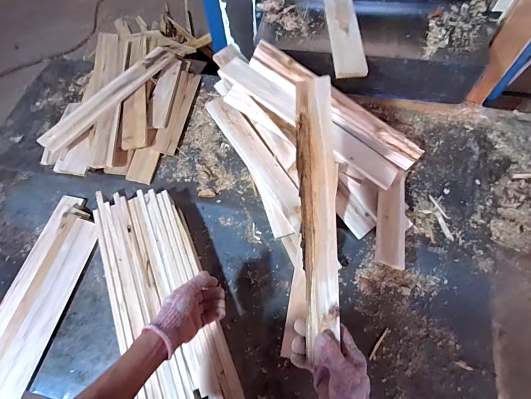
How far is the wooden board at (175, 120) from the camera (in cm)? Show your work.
Endpoints: (190, 73), (162, 153)
Physical size ≈ 27.4 cm
Size in the image = √((190 - 162)² + (153 - 73)²) = 85 px
Focal length ≈ 310 px
Depth = focal length · physical size / size in the image = 310 · 27.4 / 85 = 99.9 cm
